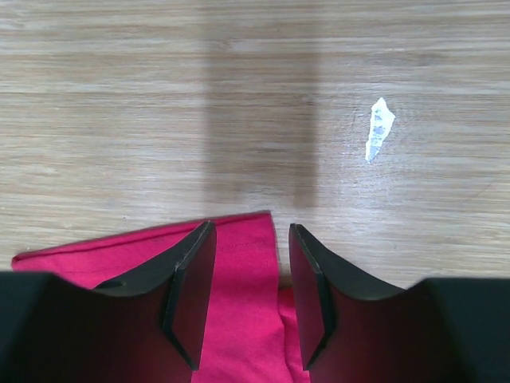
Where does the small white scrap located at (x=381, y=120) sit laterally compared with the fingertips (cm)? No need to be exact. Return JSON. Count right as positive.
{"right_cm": 6}
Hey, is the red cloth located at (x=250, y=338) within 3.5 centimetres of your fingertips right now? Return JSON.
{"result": false}
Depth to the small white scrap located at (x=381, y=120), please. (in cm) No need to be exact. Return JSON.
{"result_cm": 14}
